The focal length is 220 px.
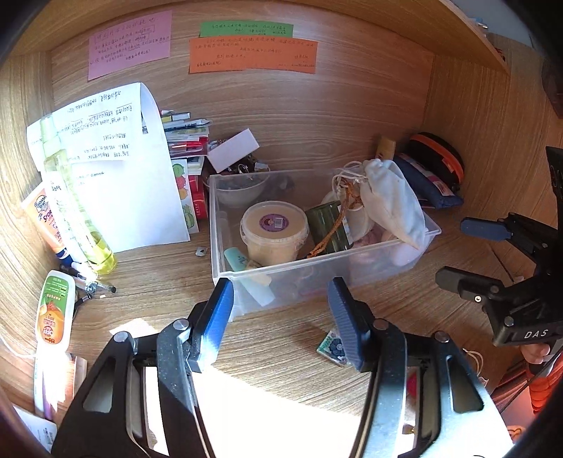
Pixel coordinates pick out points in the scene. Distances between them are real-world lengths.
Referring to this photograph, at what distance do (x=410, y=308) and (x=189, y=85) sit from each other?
438mm

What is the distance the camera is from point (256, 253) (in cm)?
20.0

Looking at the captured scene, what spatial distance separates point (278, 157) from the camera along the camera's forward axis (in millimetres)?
392

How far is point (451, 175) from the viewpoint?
1.103 ft

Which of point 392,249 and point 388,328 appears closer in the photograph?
point 388,328

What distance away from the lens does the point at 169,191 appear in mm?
230

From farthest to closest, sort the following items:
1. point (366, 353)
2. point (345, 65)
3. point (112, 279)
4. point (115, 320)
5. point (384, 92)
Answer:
1. point (384, 92)
2. point (345, 65)
3. point (112, 279)
4. point (115, 320)
5. point (366, 353)

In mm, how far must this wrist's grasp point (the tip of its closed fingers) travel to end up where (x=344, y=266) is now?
84

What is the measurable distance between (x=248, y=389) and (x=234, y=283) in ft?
0.324

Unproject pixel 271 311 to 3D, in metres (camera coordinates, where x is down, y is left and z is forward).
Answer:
(0.087, 0.011, 0.213)

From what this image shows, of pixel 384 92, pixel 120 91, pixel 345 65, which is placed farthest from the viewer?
pixel 384 92

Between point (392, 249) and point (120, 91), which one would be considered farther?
point (392, 249)

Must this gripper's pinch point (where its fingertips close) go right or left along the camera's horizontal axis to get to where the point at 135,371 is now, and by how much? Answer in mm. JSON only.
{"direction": "left", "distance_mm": 53}

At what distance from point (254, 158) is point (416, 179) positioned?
319 mm

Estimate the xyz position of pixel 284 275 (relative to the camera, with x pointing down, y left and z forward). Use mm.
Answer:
(38, -2, 171)

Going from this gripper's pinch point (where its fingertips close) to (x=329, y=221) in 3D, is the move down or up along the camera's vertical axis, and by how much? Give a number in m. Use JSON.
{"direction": "up", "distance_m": 0.042}

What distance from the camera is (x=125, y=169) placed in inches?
7.55

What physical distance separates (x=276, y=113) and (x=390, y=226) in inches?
10.61

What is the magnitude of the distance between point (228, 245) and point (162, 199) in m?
0.101

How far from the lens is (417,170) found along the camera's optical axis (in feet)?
1.218

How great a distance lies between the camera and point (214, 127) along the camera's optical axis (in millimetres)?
320

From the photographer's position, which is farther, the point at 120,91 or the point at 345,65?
the point at 345,65

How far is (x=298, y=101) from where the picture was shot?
0.334m

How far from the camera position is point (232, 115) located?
12.47 inches

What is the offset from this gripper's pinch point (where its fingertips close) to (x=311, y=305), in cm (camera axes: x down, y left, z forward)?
(4.9, -3.2, 9.0)

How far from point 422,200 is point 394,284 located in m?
0.232

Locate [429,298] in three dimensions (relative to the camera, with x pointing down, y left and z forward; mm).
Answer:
(92, -192, 224)
